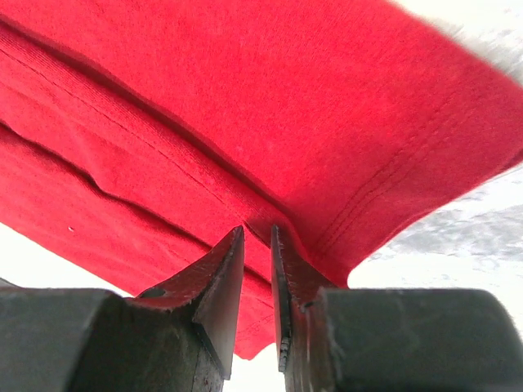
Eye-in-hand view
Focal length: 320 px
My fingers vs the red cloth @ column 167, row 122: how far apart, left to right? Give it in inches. Close to 1.5 inches to the left.
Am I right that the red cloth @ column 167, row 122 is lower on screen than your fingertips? No.
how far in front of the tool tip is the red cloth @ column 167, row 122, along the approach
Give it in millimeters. The red cloth @ column 167, row 122: 33 millimeters.
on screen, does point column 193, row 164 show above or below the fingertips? Point column 193, row 164 appears above the fingertips in the frame.
